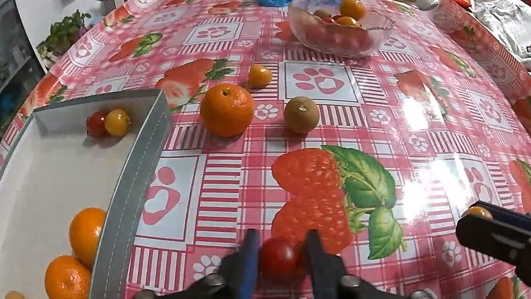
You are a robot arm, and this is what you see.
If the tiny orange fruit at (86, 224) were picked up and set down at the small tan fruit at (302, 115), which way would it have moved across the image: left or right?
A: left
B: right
B
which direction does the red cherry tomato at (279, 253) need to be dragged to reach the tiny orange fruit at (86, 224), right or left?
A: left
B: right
A
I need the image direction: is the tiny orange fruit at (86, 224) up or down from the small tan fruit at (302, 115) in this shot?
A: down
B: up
A
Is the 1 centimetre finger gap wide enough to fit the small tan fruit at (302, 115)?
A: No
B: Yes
A
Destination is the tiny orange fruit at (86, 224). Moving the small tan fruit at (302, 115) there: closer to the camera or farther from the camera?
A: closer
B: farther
A
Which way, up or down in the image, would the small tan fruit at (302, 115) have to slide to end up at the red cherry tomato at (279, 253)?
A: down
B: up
A
